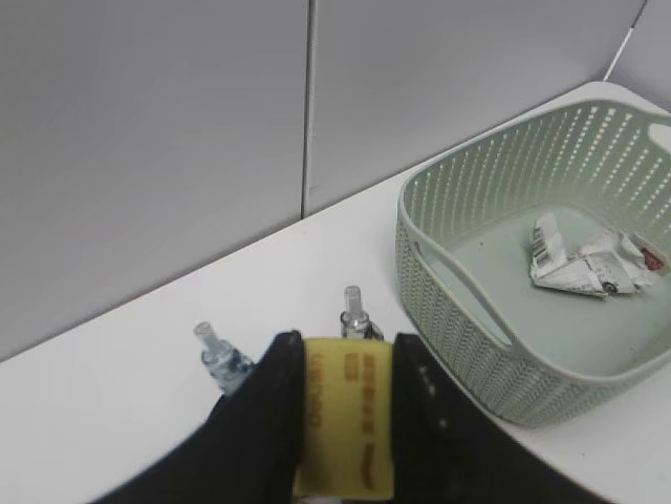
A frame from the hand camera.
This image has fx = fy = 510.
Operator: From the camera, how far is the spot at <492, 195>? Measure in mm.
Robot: 374 millimeters
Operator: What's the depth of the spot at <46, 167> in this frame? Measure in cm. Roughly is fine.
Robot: 24 centimeters
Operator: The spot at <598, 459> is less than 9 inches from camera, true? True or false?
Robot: false
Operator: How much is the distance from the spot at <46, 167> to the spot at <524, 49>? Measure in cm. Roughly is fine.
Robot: 38 centimeters
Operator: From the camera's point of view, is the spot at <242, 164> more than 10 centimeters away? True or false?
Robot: true
